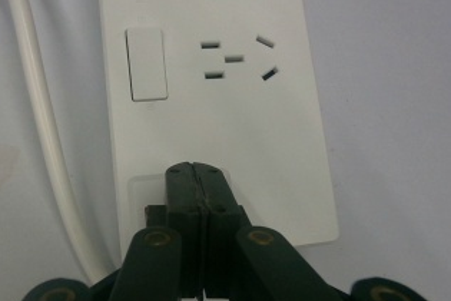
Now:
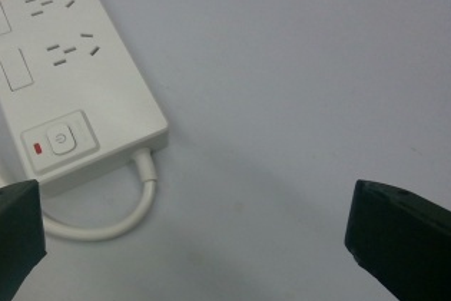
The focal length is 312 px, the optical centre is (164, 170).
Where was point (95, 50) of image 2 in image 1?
[270, 73]
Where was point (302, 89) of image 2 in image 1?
out of view
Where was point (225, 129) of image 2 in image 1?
[389, 241]
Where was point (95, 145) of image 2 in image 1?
hidden
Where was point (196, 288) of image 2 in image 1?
out of view
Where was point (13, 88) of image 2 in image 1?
[136, 97]
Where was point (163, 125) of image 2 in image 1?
[334, 235]
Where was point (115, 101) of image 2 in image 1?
[277, 171]
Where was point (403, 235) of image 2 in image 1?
on the gripper
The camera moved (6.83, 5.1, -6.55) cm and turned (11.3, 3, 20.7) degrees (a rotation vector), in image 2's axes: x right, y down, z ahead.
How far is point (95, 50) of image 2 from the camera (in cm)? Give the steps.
In image 1: (270, 73)
Lens distortion: small
With the camera's turn undone = (270, 73) rotated by (-11.3, -3, -20.7) degrees = (220, 111)
Parallax in x = 220 − 95 = 125 px
Pixels from centre = 220 − 164 = 56 px
Depth = (focal length × move right − pixels from centre × move ahead) ÷ parallax = (312 × 6.83 − 56 × (-6.55)) ÷ 125 = (2130.96 − (-366.8)) ÷ 125 = 2497.76 ÷ 125 = 20.0 cm
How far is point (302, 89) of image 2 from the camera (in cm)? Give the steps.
In image 1: out of view, so can't triangulate
Estimated depth ≈ 22.9 cm
